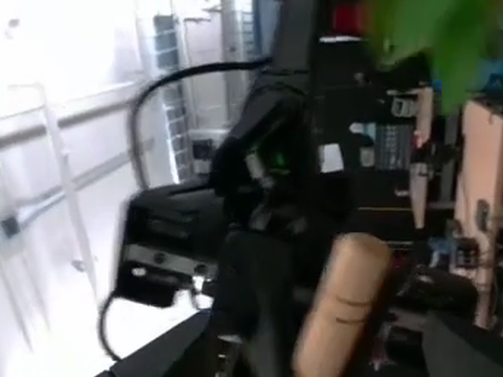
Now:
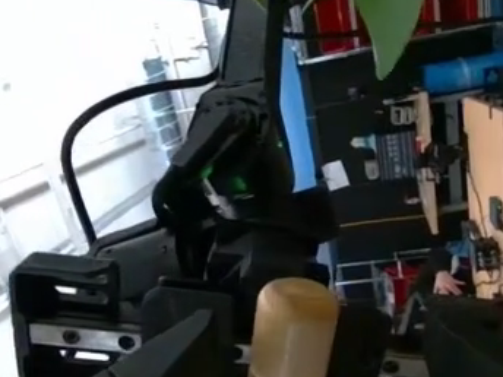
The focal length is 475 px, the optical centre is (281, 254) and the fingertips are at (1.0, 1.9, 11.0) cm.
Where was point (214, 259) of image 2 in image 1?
[272, 217]
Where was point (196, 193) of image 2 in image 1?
[244, 163]
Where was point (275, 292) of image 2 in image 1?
[349, 238]
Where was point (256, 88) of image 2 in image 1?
[302, 79]
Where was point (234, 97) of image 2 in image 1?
[283, 84]
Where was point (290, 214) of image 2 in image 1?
[317, 191]
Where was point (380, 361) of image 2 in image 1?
[387, 311]
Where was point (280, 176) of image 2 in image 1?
[312, 158]
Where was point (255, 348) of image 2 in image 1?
[329, 273]
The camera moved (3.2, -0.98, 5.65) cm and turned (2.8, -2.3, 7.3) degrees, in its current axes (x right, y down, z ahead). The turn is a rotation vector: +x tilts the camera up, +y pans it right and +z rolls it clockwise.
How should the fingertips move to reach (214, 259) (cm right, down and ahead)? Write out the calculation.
Same point in image 1: (272, 217)
Lens distortion: small
Corrected for the turn = (272, 217) rotated by (-2.8, 2.3, -7.3) degrees = (288, 240)
Shift in x = 288 - 214 = 74 px
Pixels from centre = 288 - 281 = 7 px
Depth = (focal length * move right - pixels from centre * move ahead) / shift = (475 * 3.2 - 7 * 5.65) / 74 = (1520 - 39.55) / 74 = 1480.45 / 74 = 20.0 cm
Right of the camera = (x - centre x) * depth / focal length = (214 - 281) * 20.0 / 475 = -2.8 cm
Down from the camera = (y - centre y) * depth / focal length = (259 - 254) * 20.0 / 475 = 0.2 cm
From the fingertips = (right, down, depth) - fingertips = (-2.8, 0.2, 20.0) - (1.0, 1.9, 11.0) = (-3.8, -1.7, 9.0) cm
Between the fingers? no
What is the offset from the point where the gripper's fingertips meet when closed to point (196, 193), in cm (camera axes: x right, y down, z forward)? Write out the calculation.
Same point in image 1: (244, 163)
Lens distortion: small
Corrected for the turn = (244, 163) rotated by (-2.8, 2.3, -7.3) degrees = (254, 191)
Shift in x = 254 - 196 = 58 px
Pixels from centre = 254 - 281 = -27 px
Depth = (focal length * move right - pixels from centre * move ahead) / shift = (475 * 3.2 - (-27) * 5.65) / 58 = (1520 - (-152.55)) / 58 = 1672.55 / 58 = 28.8 cm
Right of the camera = (x - centre x) * depth / focal length = (196 - 281) * 28.8 / 475 = -5.2 cm
Down from the camera = (y - centre y) * depth / focal length = (193 - 254) * 28.8 / 475 = -3.7 cm
From the fingertips = (right, down, depth) - fingertips = (-5.2, -3.7, 28.8) - (1.0, 1.9, 11.0) = (-6.2, -5.6, 17.8) cm
Between the fingers? no
